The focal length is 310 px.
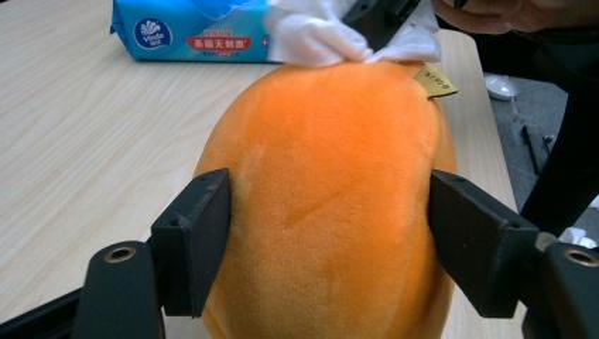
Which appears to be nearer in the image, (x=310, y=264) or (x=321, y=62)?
(x=310, y=264)

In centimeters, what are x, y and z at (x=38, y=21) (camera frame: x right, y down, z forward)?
(-31.0, -17.6, 36.2)

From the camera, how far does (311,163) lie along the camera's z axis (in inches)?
3.39

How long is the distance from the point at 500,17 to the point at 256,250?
0.201 m

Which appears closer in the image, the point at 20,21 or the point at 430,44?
the point at 430,44

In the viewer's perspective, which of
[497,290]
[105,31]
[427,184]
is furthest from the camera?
[105,31]

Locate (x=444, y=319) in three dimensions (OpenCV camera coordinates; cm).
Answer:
(4.3, 4.5, 9.1)

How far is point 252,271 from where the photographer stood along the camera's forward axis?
8.5 cm

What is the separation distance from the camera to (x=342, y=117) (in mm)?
89

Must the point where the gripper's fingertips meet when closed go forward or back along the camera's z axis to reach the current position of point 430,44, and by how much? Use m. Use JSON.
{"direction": "forward", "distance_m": 0.021}

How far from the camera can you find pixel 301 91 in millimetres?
95

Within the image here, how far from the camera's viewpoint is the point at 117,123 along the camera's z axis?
0.250 meters

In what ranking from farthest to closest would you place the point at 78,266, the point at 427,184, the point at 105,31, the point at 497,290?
1. the point at 105,31
2. the point at 78,266
3. the point at 427,184
4. the point at 497,290

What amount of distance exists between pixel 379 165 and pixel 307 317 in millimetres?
44

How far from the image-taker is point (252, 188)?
91 millimetres

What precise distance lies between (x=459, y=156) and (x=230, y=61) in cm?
23.1

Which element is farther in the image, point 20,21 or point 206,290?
point 20,21

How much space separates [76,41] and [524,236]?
428 millimetres

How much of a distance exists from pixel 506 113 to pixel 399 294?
5.094ft

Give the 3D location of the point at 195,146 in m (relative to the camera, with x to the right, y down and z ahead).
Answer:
(-0.080, -0.018, 0.237)

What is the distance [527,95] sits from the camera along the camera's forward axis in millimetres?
1422

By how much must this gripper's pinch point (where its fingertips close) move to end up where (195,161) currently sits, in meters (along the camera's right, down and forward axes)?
(-0.086, -0.013, 0.112)

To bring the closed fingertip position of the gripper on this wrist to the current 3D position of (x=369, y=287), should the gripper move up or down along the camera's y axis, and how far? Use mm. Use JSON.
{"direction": "down", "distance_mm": 22}

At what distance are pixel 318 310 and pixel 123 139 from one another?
22.3 centimetres

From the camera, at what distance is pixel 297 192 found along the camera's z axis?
0.085 m

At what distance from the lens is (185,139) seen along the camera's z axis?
241mm

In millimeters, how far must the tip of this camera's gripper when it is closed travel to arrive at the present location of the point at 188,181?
132
